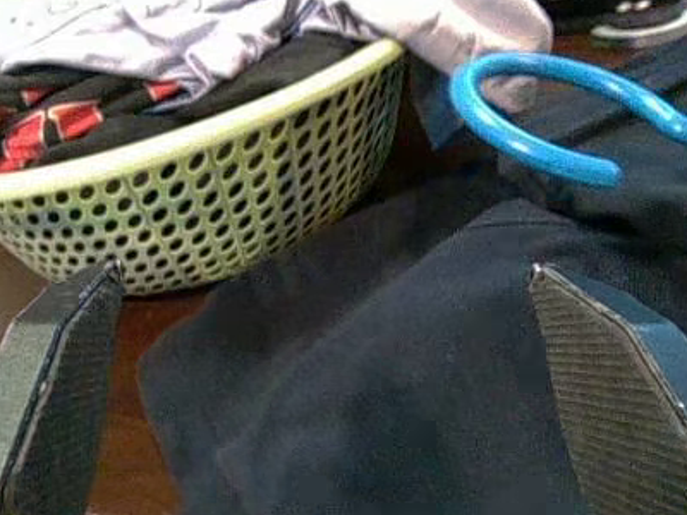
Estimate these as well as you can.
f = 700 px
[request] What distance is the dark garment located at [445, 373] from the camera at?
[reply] Around 19.2 cm.
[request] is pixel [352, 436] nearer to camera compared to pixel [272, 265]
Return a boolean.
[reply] True
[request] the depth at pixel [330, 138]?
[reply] Around 30.4 cm.
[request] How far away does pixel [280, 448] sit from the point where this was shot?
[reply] Around 18.9 cm.
